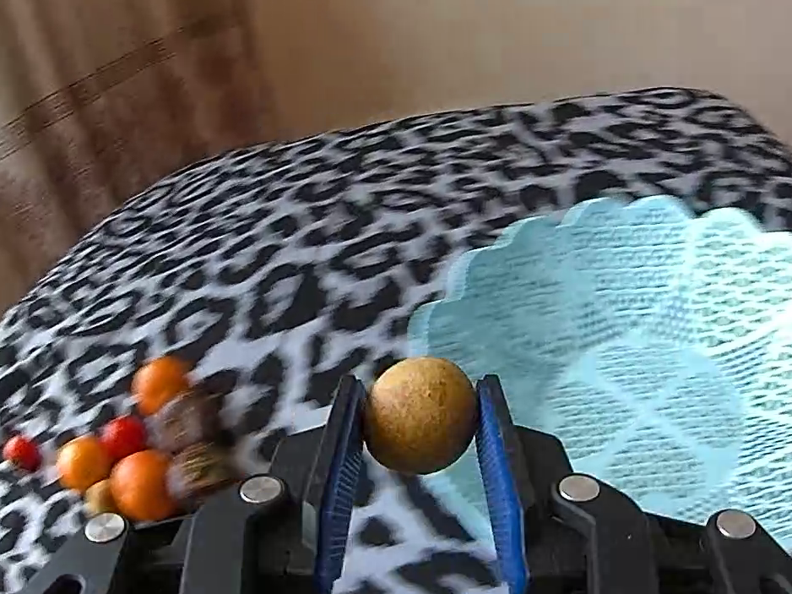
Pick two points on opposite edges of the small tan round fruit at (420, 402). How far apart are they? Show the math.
True size ~ 2.6 cm
Edge pixels: (420, 357), (420, 473)
Apparent size = 473 - 357 = 116 px
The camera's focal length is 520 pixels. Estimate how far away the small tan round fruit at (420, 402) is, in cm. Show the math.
Depth = focal length * true size / apparent size = 520 * 2.6 / 116 = 11.7 cm
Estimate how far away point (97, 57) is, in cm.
81.1
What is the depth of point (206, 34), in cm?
121.9
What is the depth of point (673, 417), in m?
0.223
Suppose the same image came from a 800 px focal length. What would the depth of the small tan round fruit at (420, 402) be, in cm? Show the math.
Depth = focal length * true size / apparent size = 800 * 2.6 / 116 = 17.9 cm
